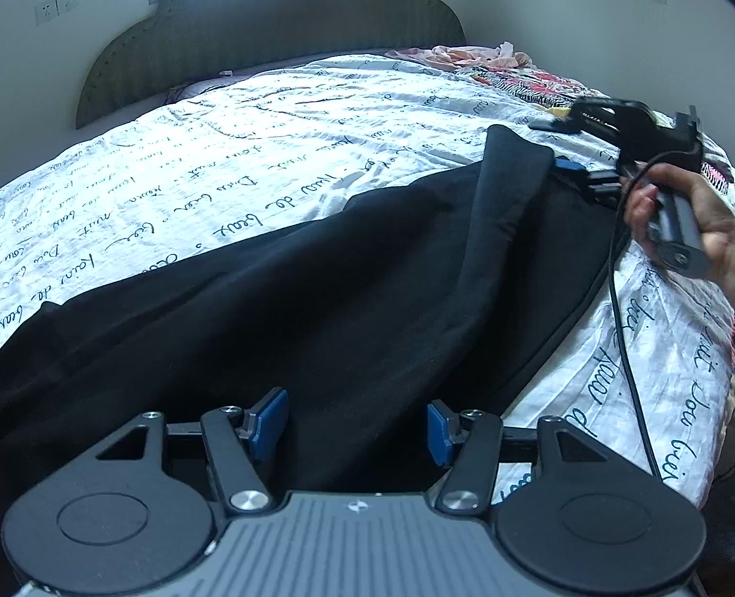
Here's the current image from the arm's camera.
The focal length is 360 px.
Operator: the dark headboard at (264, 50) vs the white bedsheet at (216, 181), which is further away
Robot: The dark headboard
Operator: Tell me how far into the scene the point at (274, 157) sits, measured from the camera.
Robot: 34.9 centimetres
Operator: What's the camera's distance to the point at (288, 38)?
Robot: 120.4 centimetres
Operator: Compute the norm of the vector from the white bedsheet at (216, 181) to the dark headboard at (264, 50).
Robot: 128.3 centimetres
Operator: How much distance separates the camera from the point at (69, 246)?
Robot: 25.2 centimetres
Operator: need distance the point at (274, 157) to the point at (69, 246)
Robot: 23.0 centimetres
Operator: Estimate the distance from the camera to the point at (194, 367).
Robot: 14.8 centimetres
